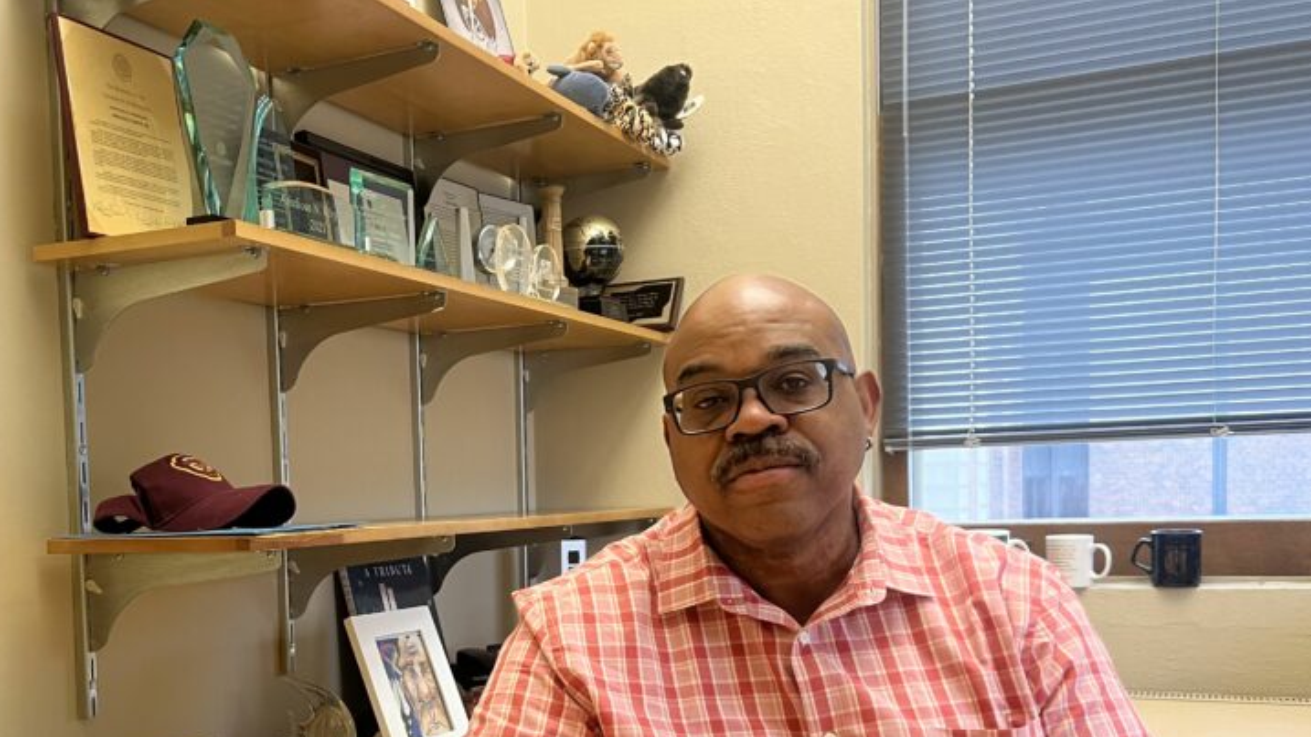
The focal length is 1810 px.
If you measured the eyeglasses seen at column 768, row 390 with a tape, what would you get along its longest side in metres? Use a full sentence.
Answer: The longest side of the eyeglasses seen at column 768, row 390 is approximately 0.17 m.
